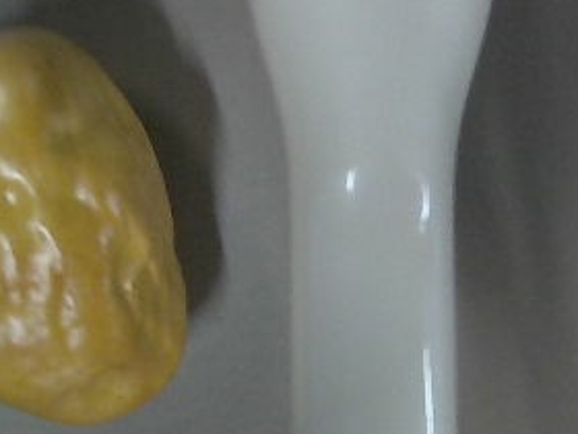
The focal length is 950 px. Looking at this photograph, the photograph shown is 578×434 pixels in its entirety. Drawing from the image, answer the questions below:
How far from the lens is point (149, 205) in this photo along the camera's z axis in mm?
205

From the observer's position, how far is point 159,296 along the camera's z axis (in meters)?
0.21

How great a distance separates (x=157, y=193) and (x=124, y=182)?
0.040 ft

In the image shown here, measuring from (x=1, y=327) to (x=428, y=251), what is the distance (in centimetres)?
10.4

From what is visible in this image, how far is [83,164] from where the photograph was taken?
19.3cm

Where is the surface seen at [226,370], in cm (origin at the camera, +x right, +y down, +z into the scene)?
(-1.7, 4.2, 25.6)

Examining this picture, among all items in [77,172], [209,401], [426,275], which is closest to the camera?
[426,275]

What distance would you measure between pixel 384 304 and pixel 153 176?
0.09 meters

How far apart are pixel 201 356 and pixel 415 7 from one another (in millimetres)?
144

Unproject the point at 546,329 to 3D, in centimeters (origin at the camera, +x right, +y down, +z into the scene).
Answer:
(7.0, 3.1, 25.6)

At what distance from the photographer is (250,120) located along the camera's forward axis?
0.779 ft

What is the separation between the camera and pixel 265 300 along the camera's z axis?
25.1cm

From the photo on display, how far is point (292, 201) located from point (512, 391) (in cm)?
14.6

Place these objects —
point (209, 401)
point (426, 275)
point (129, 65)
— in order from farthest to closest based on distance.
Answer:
point (209, 401) > point (129, 65) > point (426, 275)

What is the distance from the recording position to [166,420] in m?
0.26

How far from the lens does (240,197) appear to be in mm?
243

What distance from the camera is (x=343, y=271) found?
0.13m

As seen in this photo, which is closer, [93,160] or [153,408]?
[93,160]

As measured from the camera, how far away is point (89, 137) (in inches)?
7.64

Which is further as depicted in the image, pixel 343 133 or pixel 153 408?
pixel 153 408

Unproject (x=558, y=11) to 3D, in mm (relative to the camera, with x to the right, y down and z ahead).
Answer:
(65, -49, 233)

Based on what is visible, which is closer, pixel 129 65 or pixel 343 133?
pixel 343 133
